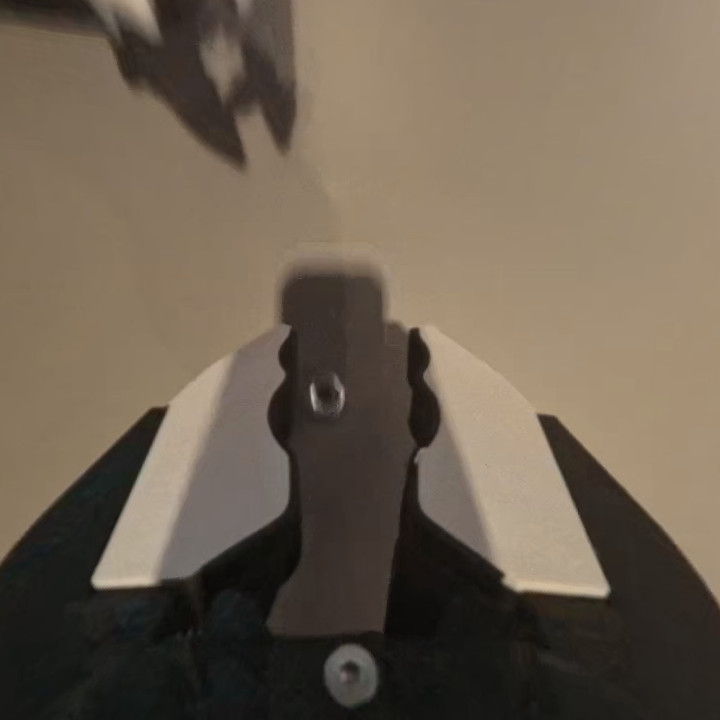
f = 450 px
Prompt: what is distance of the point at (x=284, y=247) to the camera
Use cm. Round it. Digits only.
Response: 22

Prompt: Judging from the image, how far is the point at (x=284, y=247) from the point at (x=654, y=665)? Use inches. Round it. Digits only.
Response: 8

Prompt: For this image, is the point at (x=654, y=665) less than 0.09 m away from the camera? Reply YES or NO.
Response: YES

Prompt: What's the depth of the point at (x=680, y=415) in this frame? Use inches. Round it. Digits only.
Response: 8

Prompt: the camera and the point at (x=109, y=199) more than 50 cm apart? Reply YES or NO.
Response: NO

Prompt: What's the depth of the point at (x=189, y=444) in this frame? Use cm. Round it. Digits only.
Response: 8

